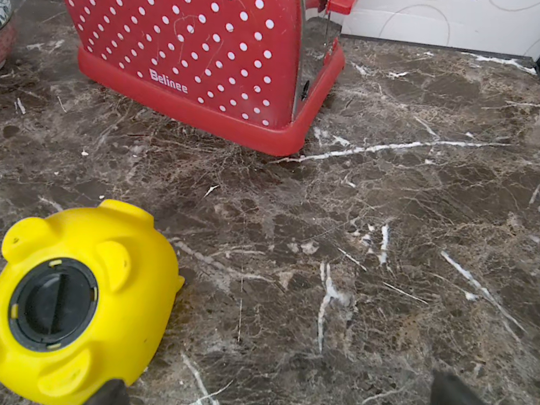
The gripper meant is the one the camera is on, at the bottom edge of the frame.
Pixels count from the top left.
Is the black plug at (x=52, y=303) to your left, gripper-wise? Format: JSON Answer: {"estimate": true}
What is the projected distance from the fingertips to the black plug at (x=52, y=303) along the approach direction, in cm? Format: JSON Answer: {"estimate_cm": 9.0}
